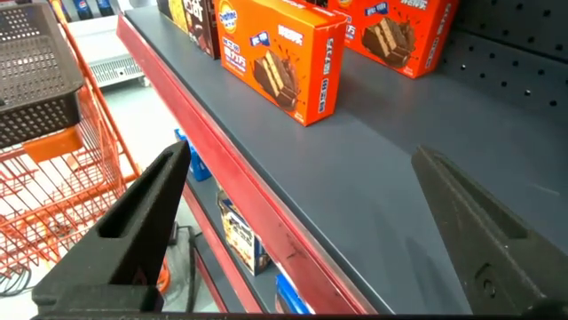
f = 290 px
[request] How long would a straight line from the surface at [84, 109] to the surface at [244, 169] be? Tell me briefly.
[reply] Best guess: 42.8 cm.
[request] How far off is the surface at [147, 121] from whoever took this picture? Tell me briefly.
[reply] 191.7 cm.
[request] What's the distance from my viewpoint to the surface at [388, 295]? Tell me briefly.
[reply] 20.5 cm.
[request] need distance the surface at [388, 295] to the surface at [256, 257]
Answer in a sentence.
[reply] It's about 41.1 cm.
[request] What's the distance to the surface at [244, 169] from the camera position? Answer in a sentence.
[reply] It's 30.1 cm away.
